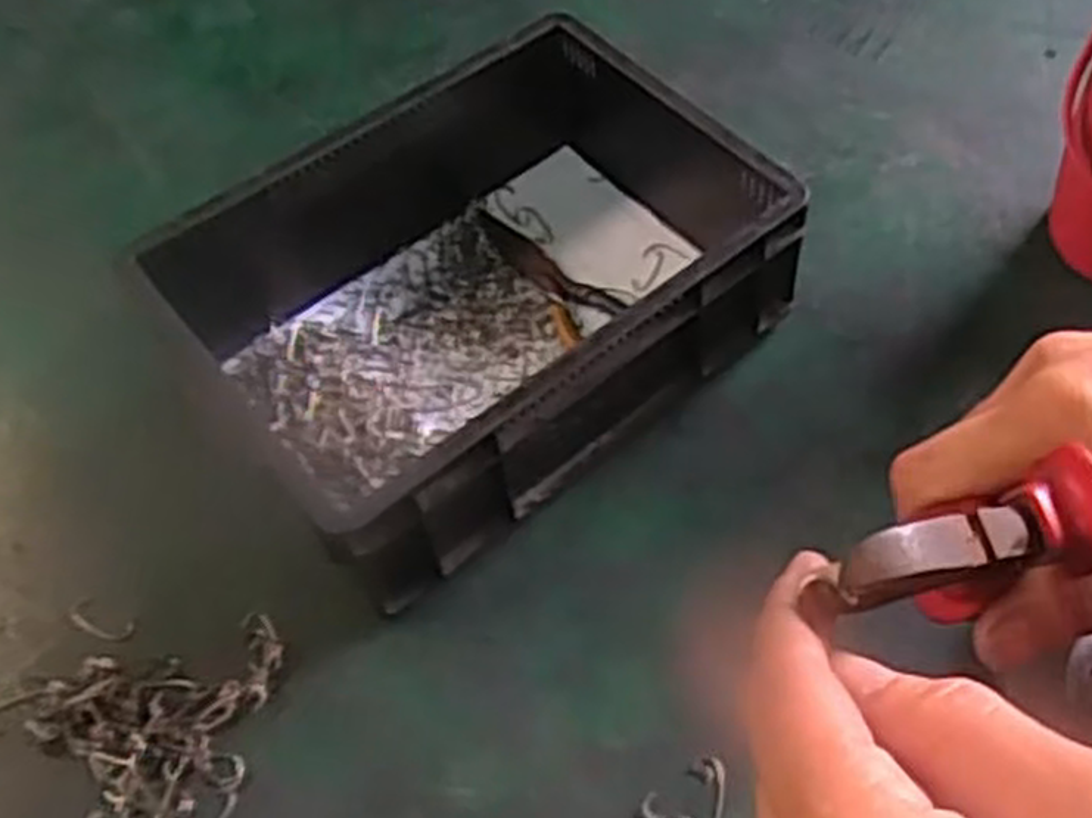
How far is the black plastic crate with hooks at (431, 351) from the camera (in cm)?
73.2
